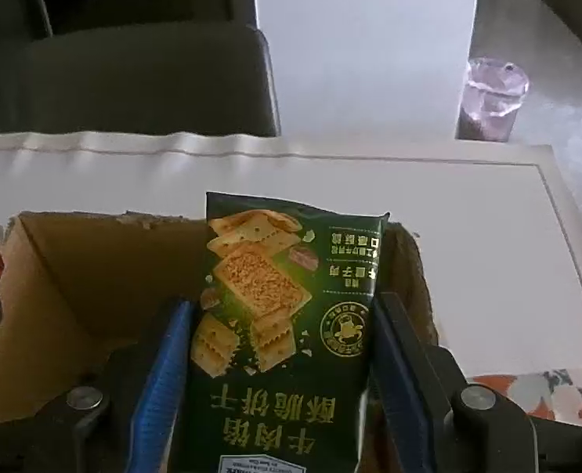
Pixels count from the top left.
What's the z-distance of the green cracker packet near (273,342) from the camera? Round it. about 11 cm
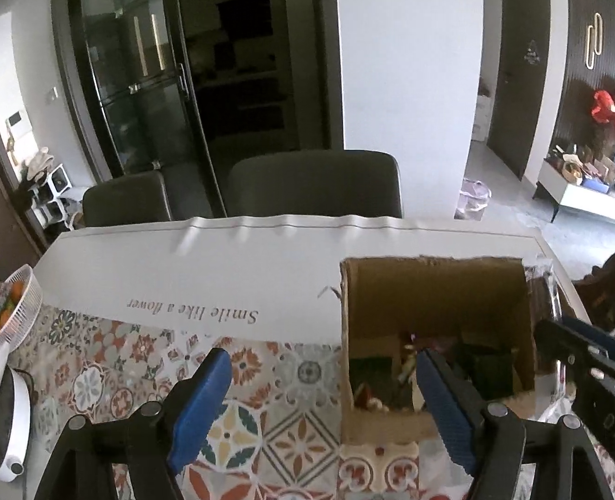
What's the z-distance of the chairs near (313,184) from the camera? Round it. about 59 cm
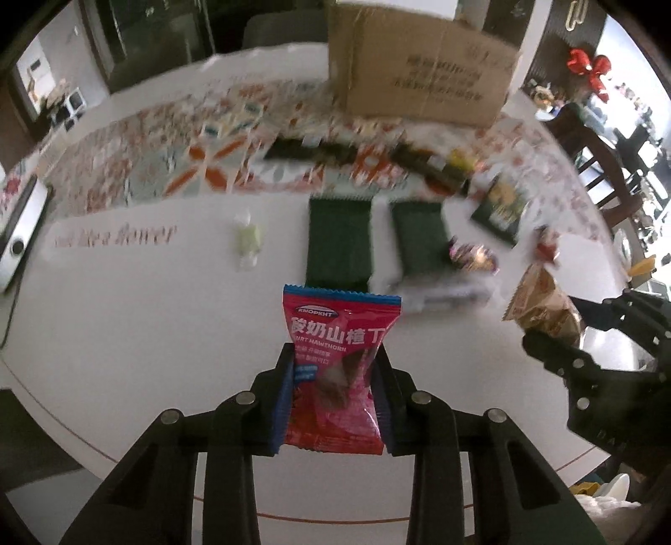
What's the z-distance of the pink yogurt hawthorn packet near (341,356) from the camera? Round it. about 10 cm
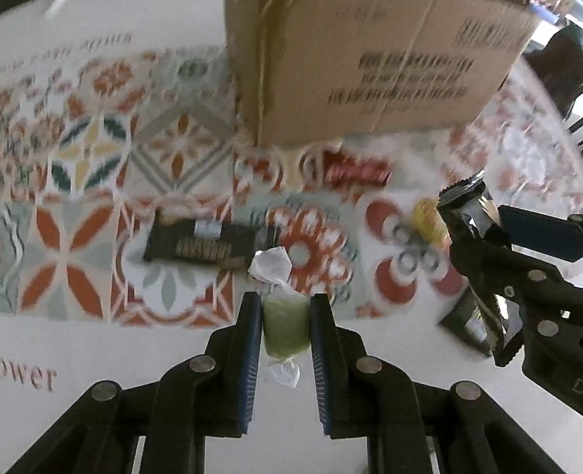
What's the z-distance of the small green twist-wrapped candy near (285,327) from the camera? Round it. about 12 cm
